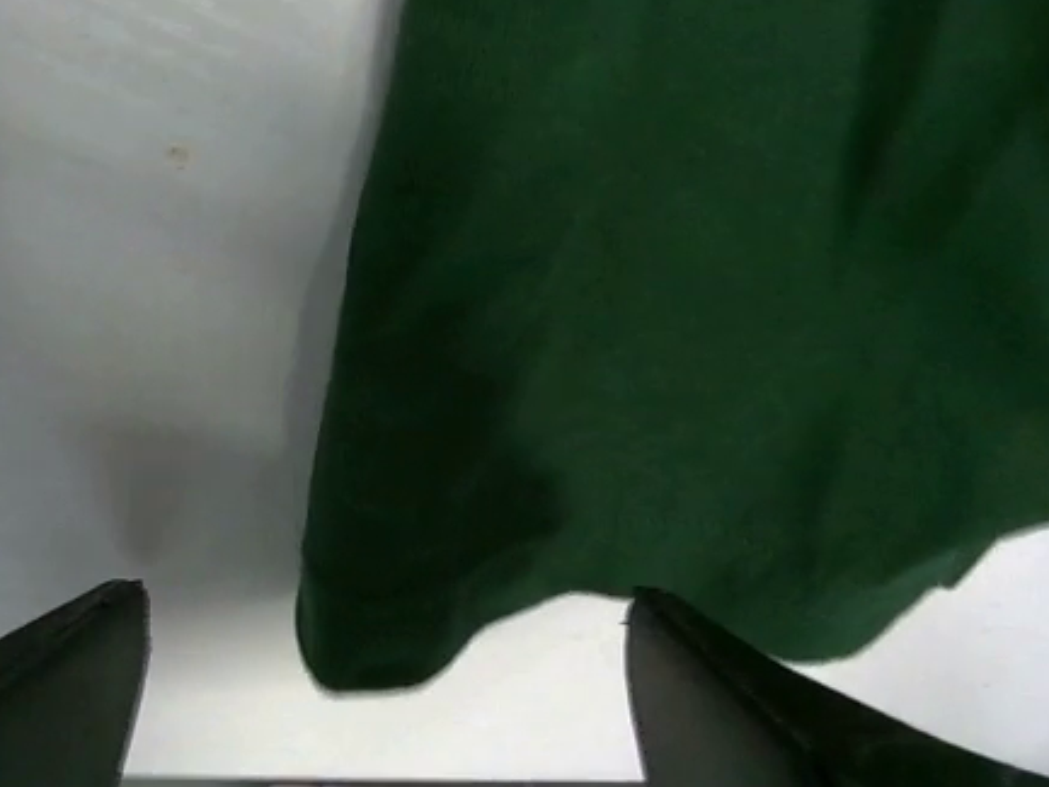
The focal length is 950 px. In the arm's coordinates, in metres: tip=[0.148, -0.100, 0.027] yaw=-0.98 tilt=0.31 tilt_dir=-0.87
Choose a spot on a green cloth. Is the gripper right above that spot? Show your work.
Green cloth: pixel (781, 265)
Where the gripper would land: (368, 568)
Error right in the picture ≈ 0.064 m
Error up in the picture ≈ 0.042 m
Picture right, in the arm's axes = (cos(yaw), sin(yaw)) = (cos(-0.98), sin(-0.98)) = (0.557, -0.830)
Picture up, in the arm's axes = (-sin(yaw), cos(yaw)) = (0.830, 0.557)
Move = error right × picture right + error up × picture up = 0.064 × (0.557, -0.830) + 0.042 × (0.830, 0.557) = (0.071, -0.030) m
Target = tip + move = (0.148, -0.100) + (0.071, -0.030) = (0.219, -0.130) m
Distance to move = √(0.071² + (-0.030)²) = 0.077 m
Lined up (within 0.02 m)? 0.077 ≥ 0.02, so no
